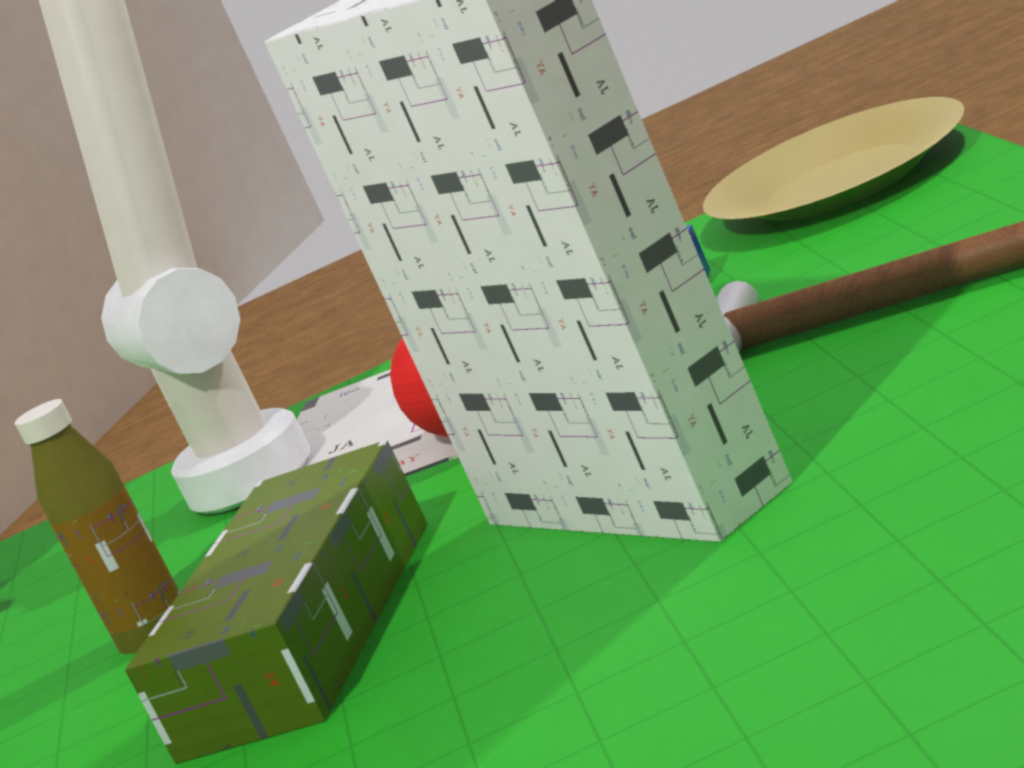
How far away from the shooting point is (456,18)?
99.1 centimetres

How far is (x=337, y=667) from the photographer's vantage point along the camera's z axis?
108.3 cm

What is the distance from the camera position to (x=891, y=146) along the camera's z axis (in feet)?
5.143

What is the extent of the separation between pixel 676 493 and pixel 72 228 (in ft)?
14.735

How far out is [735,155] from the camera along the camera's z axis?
5.178 meters

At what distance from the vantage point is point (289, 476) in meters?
1.245

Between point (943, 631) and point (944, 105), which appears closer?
point (943, 631)

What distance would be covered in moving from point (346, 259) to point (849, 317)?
471.8cm

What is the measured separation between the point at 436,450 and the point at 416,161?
12.90 inches

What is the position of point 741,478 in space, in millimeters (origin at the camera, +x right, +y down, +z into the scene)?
(115, 47, 1061)

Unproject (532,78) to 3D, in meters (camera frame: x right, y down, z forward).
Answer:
(0.010, -0.142, 0.984)

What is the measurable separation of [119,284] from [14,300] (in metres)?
3.776

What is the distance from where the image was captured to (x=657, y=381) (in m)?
1.029

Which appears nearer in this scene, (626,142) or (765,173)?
(626,142)

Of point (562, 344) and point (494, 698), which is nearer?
point (494, 698)

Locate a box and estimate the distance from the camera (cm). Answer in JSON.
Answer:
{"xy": [280, 605], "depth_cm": 105.4}

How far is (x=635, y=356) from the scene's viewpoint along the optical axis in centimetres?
102.5

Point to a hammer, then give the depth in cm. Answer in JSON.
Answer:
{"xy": [868, 287], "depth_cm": 125.3}

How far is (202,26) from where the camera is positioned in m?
6.222
